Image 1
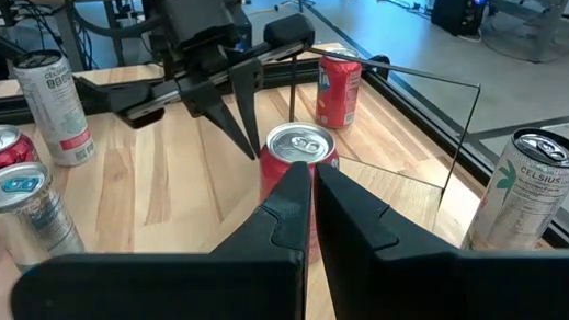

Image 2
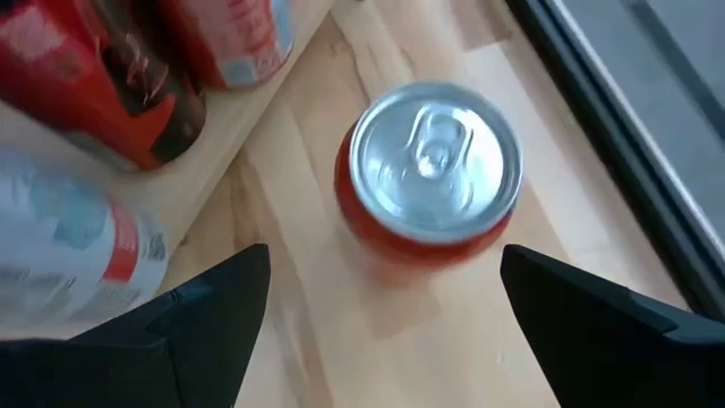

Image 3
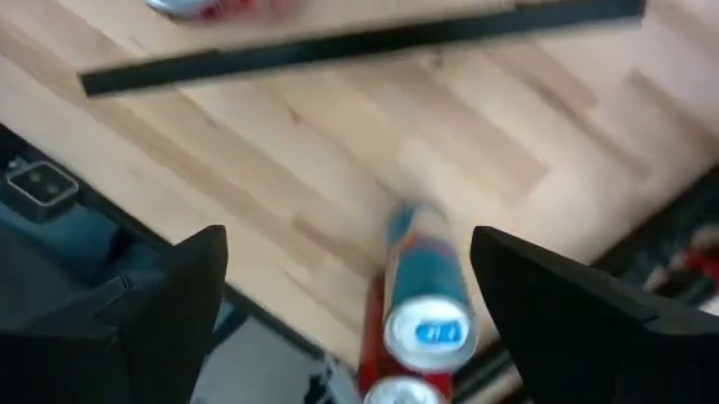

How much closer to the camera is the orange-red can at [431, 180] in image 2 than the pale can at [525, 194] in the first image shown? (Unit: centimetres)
18.8cm.

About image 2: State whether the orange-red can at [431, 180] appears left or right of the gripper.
Right.

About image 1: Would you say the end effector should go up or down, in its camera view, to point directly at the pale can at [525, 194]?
Down.

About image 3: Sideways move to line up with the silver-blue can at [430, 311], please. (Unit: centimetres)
5.1cm right.

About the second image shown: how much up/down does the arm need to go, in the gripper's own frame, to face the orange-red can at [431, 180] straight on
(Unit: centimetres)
2.1cm up.

